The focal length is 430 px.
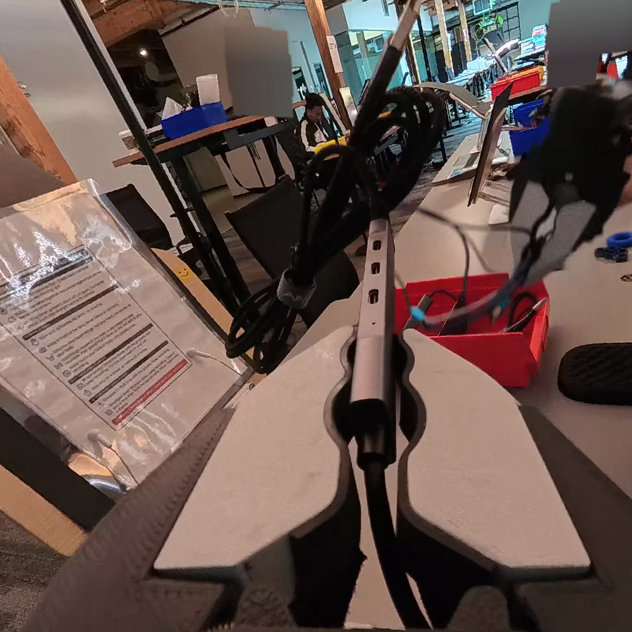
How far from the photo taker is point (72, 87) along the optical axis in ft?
17.568

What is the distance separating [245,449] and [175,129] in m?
2.799

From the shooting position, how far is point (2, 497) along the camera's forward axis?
1.333ft

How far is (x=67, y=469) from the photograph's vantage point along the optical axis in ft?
1.452

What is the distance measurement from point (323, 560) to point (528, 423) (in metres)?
0.048

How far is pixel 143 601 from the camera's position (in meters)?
0.060

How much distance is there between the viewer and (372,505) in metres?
0.091

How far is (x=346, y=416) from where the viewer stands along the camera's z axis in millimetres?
98

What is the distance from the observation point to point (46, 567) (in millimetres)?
1759

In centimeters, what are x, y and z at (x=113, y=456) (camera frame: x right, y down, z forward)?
(-20.2, 15.0, 47.2)

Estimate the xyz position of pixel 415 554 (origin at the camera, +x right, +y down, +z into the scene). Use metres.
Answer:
(0.017, 0.040, 0.066)

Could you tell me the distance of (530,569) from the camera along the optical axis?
55 millimetres

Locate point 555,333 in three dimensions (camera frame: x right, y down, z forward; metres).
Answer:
(0.416, 0.032, 0.692)

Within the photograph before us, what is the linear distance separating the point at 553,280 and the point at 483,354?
389mm

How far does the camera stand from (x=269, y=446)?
85 mm
